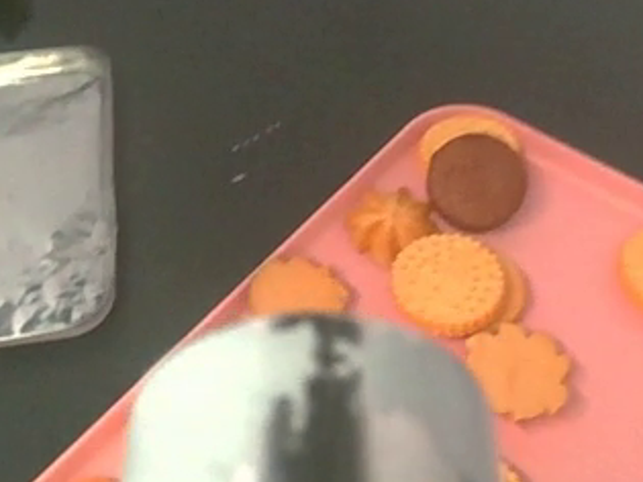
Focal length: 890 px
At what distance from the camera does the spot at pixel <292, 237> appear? 39.4 centimetres
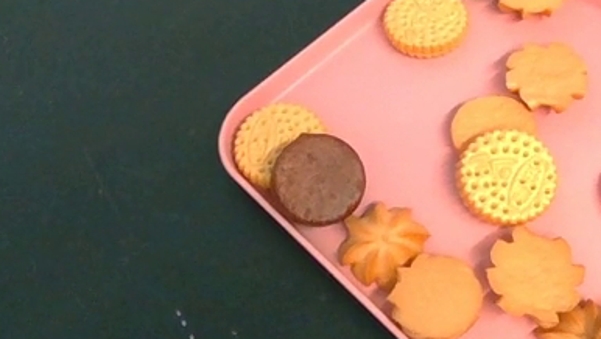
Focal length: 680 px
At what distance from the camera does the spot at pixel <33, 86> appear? 41.9 centimetres
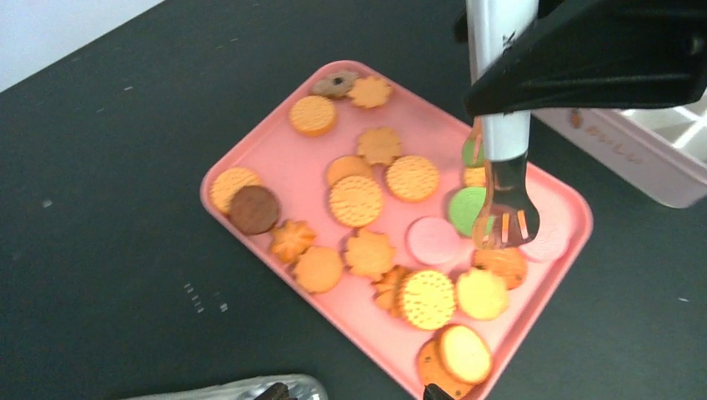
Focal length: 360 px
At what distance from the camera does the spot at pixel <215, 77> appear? 41.7 centimetres
